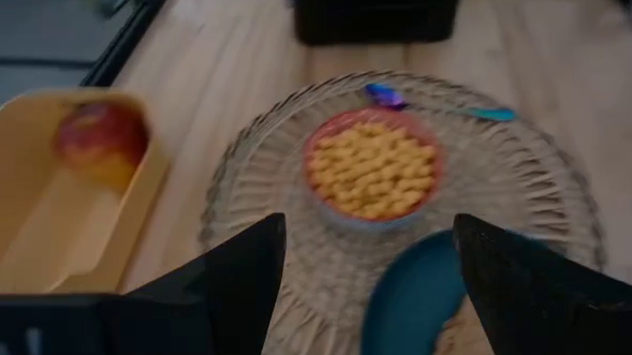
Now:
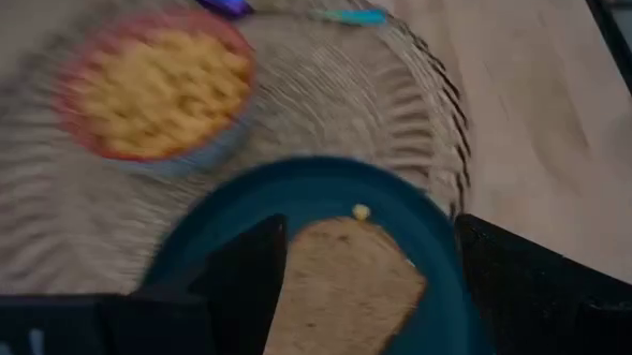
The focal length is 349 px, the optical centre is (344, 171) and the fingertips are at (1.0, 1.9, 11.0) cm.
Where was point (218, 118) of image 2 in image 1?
[417, 193]
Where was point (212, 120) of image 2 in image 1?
[414, 195]
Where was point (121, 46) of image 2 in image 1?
[340, 134]
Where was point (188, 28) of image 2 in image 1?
[387, 123]
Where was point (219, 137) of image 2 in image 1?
[418, 208]
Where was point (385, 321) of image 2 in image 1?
out of view
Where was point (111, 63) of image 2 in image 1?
[333, 146]
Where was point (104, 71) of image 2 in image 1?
[329, 151]
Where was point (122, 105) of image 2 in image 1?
[344, 177]
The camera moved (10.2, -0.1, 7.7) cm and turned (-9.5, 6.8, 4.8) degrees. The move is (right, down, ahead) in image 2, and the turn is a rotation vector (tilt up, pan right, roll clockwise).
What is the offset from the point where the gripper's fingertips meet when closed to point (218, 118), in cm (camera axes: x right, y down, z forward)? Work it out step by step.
Match in image 1: (417, 193)
Lens distortion: small
Corrected for the turn = (417, 193) rotated by (9.5, -6.8, -4.8) degrees = (374, 131)
Parallax in x = 374 - 218 = 156 px
Pixels from centre = 374 - 344 = 30 px
Depth = (focal length × move right - pixels from centre × move ahead) / parallax = (349 × 10.2 - 30 × 7.7) / 156 = (3559.8 - 231) / 156 = 3328.8 / 156 = 21.3 cm
Right of the camera = (x - centre x) × depth / focal length = (218 - 344) × 21.3 / 349 = -7.7 cm
Down from the camera = (y - centre y) × depth / focal length = (118 - 171) × 21.3 / 349 = -3.2 cm
Offset = (right, down, depth) - fingertips = (-7.7, -3.2, 21.3) - (1.0, 1.9, 11.0) = (-8.7, -5.1, 10.3) cm
Between the fingers? no
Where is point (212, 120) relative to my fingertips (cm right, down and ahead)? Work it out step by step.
Match in image 1: (414, 195)
Lens distortion: small
Corrected for the turn = (414, 195) rotated by (9.5, -6.8, -4.8) degrees = (371, 133)
Parallax in x = 371 - 212 = 159 px
Pixels from centre = 371 - 344 = 27 px
Depth = (focal length × move right - pixels from centre × move ahead) / parallax = (349 × 10.2 - 27 × 7.7) / 159 = (3559.8 - 207.9) / 159 = 3351.9 / 159 = 21.1 cm
Right of the camera = (x - centre x) × depth / focal length = (212 - 344) × 21.1 / 349 = -8.0 cm
Down from the camera = (y - centre y) × depth / focal length = (120 - 171) × 21.1 / 349 = -3.1 cm
Offset = (right, down, depth) - fingertips = (-8.0, -3.1, 21.1) - (1.0, 1.9, 11.0) = (-9.0, -5.0, 10.1) cm
Between the fingers? no
